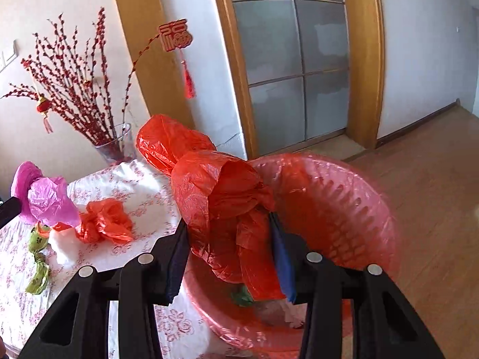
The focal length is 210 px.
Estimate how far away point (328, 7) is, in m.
0.965
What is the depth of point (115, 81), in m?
0.676
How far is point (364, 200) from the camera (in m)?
0.262
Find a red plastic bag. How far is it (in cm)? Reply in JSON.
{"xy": [224, 201], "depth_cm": 10.5}
